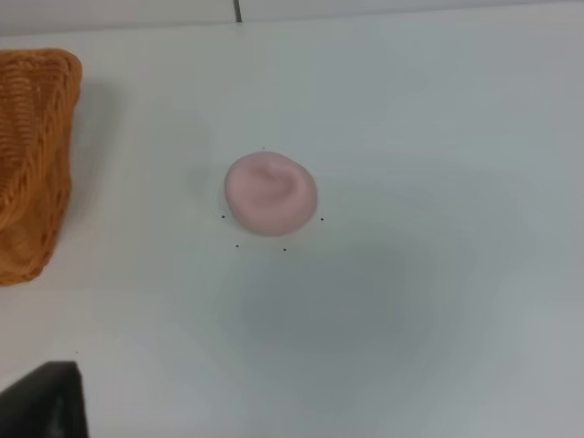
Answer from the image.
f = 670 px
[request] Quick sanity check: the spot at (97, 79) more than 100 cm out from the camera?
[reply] Nope
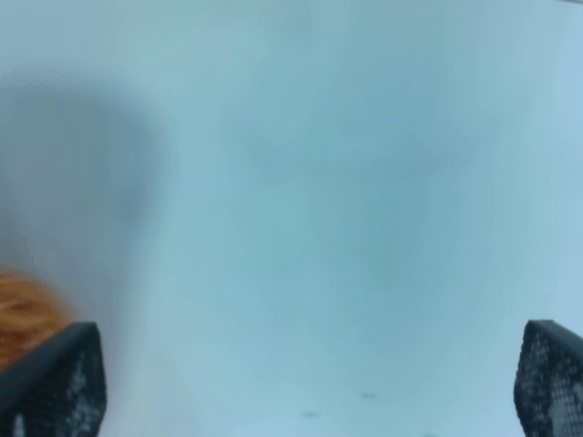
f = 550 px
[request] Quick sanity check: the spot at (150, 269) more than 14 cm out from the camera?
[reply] Yep
